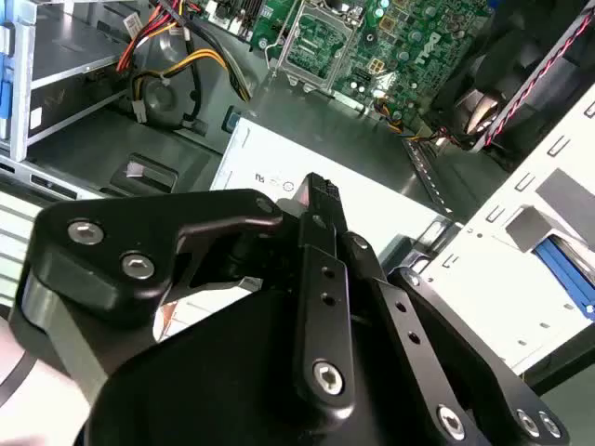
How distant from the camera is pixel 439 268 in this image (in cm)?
22.3

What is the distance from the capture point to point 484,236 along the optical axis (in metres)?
0.208

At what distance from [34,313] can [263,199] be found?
66mm

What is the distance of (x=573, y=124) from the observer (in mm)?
171

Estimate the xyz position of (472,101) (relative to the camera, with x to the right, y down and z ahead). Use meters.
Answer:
(0.118, -0.080, 0.245)

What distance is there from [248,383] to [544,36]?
223 millimetres

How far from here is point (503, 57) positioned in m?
0.207

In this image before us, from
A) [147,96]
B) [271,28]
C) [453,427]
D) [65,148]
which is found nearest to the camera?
[453,427]

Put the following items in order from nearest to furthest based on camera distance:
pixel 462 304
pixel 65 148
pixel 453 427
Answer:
pixel 453 427, pixel 65 148, pixel 462 304

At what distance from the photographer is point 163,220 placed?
0.087 metres

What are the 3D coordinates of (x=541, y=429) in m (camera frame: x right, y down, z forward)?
(0.053, 0.045, 0.079)

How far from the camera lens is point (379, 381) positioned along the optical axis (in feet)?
0.256

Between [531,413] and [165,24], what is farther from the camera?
[165,24]

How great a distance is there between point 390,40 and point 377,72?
26 mm

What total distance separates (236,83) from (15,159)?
6.57 inches

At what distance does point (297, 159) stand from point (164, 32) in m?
0.199

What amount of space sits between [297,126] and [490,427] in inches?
7.08

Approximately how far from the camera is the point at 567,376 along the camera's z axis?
176.2cm

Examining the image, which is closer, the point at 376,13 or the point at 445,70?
the point at 376,13

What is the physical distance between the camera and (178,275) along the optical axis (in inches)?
3.69

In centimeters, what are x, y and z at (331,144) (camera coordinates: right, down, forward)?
(2.2, -4.7, 22.7)

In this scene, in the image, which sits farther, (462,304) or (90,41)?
(462,304)

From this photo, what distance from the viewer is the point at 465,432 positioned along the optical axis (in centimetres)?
6.5
